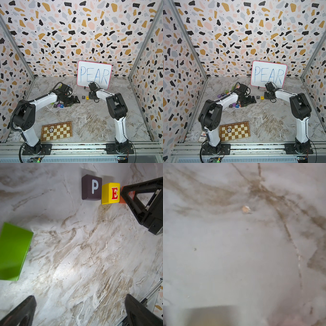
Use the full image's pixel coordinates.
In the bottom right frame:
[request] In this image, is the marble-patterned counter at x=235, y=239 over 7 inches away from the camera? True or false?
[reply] False
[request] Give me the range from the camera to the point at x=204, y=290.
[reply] Around 11.6 centimetres
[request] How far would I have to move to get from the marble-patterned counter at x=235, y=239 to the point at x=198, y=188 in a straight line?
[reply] Around 4.0 centimetres
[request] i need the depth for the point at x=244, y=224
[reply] Around 10.9 centimetres
